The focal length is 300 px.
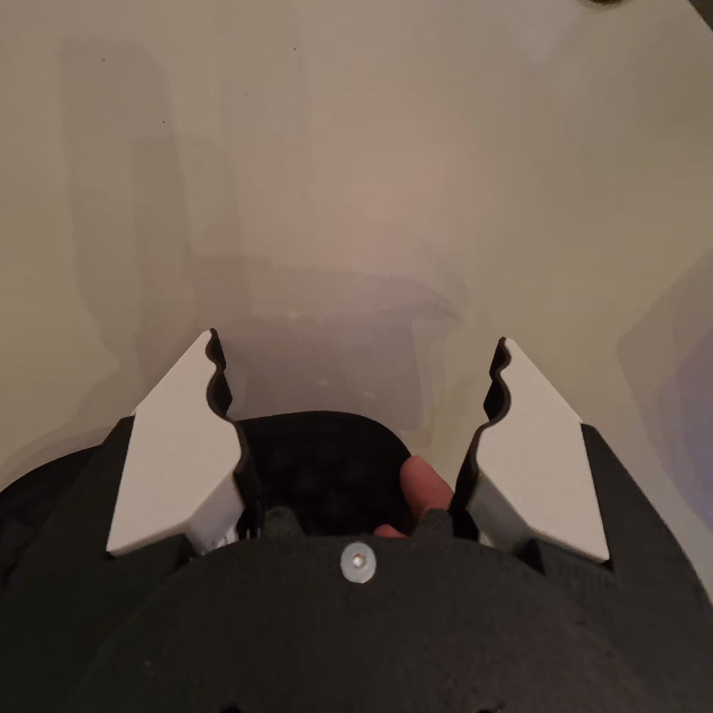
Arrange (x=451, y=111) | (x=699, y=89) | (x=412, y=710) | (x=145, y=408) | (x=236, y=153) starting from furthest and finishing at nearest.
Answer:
1. (x=699, y=89)
2. (x=451, y=111)
3. (x=236, y=153)
4. (x=145, y=408)
5. (x=412, y=710)

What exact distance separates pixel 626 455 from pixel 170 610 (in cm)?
21.8

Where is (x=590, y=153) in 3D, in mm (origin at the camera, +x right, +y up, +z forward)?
(150, 131, 193)

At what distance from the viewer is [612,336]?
177 millimetres

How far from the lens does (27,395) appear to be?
13.2 centimetres

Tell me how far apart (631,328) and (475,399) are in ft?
0.359

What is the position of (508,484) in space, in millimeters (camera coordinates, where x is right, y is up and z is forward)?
(34, -28, 66)

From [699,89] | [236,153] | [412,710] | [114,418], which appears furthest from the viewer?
[699,89]

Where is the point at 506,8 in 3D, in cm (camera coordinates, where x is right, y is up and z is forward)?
(9.9, 23.1, 19.9)

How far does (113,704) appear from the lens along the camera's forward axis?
0.119 ft

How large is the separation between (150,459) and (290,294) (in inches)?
4.04

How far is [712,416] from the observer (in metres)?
0.179

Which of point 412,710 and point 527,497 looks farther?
point 527,497

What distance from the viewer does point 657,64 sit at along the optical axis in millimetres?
210

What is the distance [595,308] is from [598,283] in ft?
0.053

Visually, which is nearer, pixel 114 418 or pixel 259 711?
pixel 259 711

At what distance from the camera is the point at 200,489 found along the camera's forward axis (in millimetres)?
64

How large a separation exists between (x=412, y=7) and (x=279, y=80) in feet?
0.338

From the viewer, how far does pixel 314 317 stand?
0.155 m

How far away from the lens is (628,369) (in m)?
0.176

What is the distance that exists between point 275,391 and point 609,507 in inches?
4.99

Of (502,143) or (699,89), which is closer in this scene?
(502,143)

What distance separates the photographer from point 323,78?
17.4 centimetres
